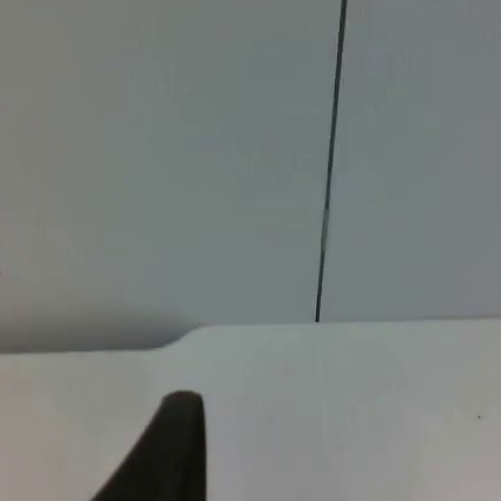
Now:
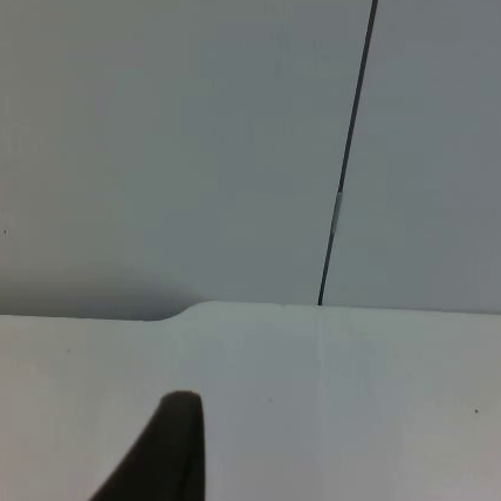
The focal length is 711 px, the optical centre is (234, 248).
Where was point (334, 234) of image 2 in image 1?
[324, 250]
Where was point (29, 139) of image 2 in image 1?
[15, 180]
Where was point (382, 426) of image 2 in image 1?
[386, 439]
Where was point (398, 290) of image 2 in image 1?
[393, 301]
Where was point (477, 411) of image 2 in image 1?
[480, 417]
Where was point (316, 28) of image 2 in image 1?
[286, 52]
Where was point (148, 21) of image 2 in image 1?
[120, 57]
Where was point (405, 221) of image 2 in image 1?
[393, 233]
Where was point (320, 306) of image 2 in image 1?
[317, 322]
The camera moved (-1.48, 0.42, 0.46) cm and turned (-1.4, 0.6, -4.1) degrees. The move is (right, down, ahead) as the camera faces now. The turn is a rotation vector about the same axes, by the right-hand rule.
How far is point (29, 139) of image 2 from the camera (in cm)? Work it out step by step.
Same point in image 1: (15, 180)
Lens distortion: small
Corrected for the turn = (15, 180) rotated by (1.4, -0.6, 4.1) degrees = (12, 146)
Shift in x = 12 - 29 = -17 px
Pixels from centre = 12 - 234 = -222 px
Depth = (focal length · move right - pixels from centre · move ahead) / shift = (711 · (-1.48) - (-222) · 0.46) / (-17) = (-1052.28 - (-102.12)) / (-17) = -950.16 / (-17) = 55.9 cm
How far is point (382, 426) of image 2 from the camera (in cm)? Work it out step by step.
Same point in image 1: (386, 439)
Lens distortion: small
Corrected for the turn = (386, 439) rotated by (1.4, -0.6, 4.1) degrees = (364, 430)
Shift in x = 364 - 382 = -18 px
Pixels from centre = 364 - 234 = 130 px
Depth = (focal length · move right - pixels from centre · move ahead) / shift = (711 · (-1.48) - 130 · 0.46) / (-18) = (-1052.28 - 59.8) / (-18) = -1112.08 / (-18) = 61.8 cm
